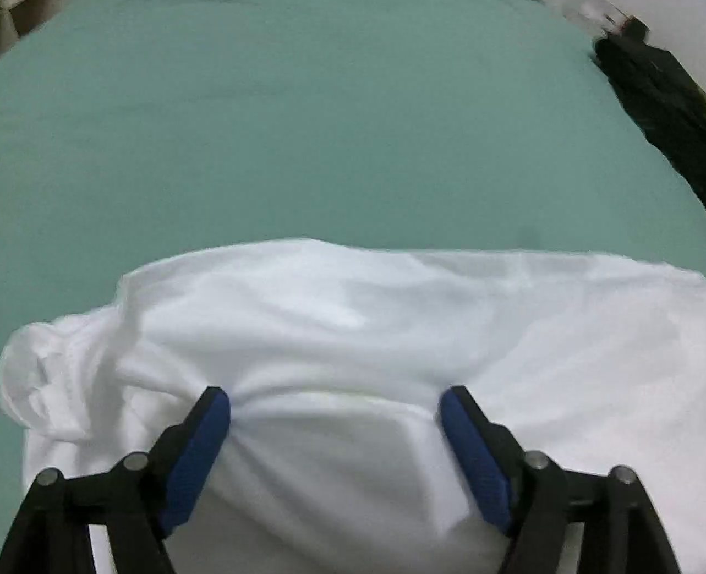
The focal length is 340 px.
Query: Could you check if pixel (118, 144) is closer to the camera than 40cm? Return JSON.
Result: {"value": true}
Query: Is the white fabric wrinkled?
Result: Yes, it is.
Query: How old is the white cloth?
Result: Can't tell from the photo.
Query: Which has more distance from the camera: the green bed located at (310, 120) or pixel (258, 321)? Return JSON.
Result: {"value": "green bed located at (310, 120)"}
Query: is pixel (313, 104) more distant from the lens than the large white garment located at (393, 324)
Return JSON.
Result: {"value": true}
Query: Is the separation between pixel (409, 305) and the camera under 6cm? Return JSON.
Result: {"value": false}
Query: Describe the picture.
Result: Two black gripper fingers with blue pads are at a wrinkled white cloth lying on a green fabric-covered surface, with a dark item at the upper right.
